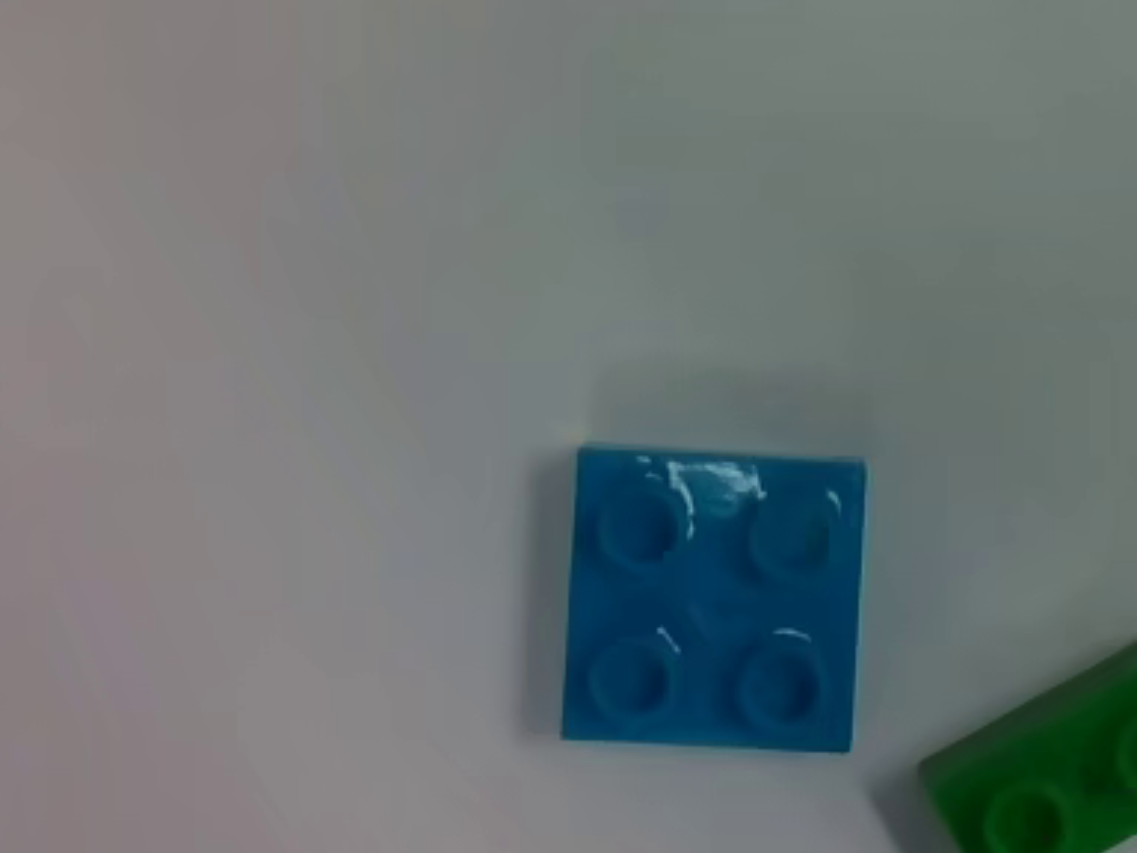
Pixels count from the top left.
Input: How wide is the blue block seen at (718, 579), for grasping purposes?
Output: roughly 3.0 centimeters
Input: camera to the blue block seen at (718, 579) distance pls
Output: roughly 19.3 centimeters
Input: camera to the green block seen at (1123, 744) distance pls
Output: roughly 19.0 centimeters
